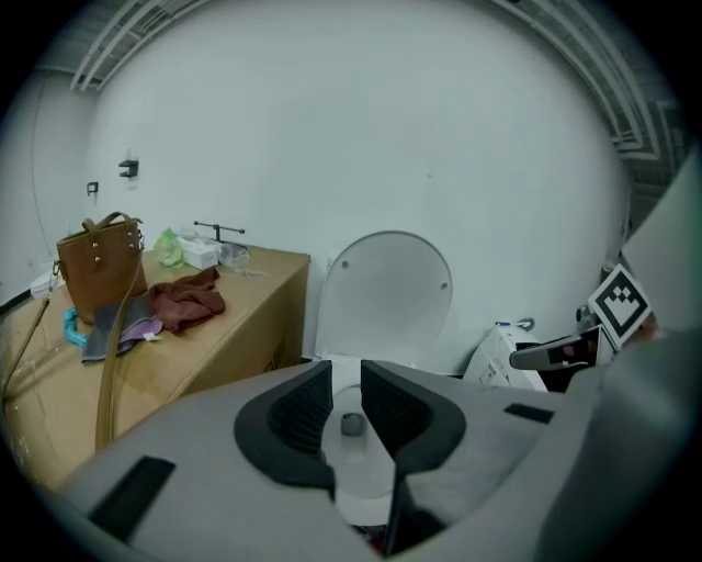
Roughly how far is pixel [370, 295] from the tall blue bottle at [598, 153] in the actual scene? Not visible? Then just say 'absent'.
absent
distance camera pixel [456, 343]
It's roughly 0.789 m from the lens.
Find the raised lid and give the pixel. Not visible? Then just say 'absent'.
[384, 291]
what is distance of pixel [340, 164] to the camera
Around 0.517 m.
